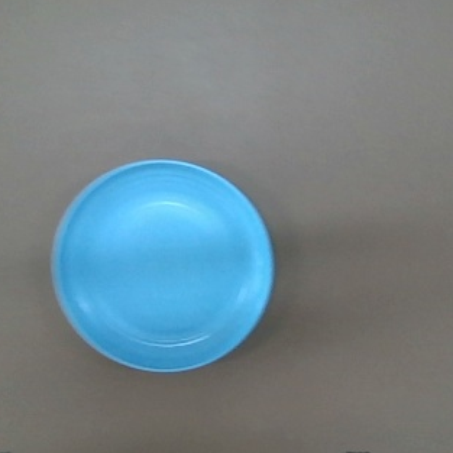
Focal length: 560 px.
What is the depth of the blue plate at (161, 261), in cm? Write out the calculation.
Real span: about 19.9 cm
Opposite edges: (52, 266), (272, 266)
Apparent span = 272 - 52 = 220 px
Depth = focal length * real span / apparent span = 560 * 19.9 / 220 = 50.7 cm
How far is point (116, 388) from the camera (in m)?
0.557
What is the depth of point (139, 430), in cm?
56.6
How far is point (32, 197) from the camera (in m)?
0.519
